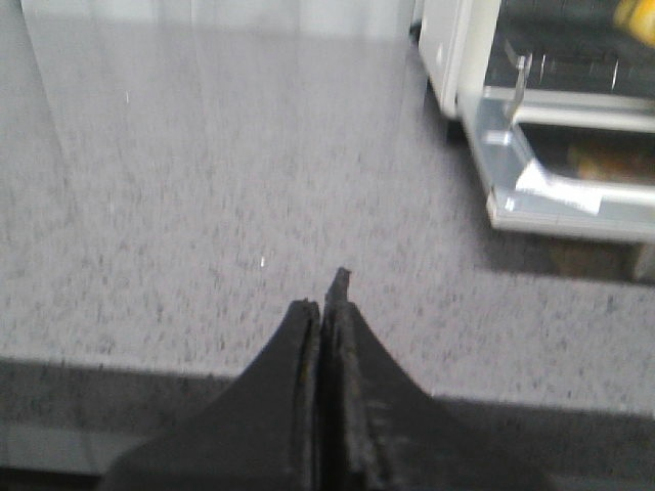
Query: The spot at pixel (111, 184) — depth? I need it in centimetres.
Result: Approximately 30.6 centimetres.
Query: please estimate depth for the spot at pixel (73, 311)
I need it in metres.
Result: Approximately 0.210 metres.
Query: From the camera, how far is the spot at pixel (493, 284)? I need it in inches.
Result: Approximately 9.4 inches.
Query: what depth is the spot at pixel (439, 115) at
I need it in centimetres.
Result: Approximately 45.2 centimetres.
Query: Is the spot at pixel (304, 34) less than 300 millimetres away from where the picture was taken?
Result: No.
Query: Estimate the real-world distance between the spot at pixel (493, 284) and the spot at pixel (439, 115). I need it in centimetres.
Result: Approximately 24.9 centimetres.
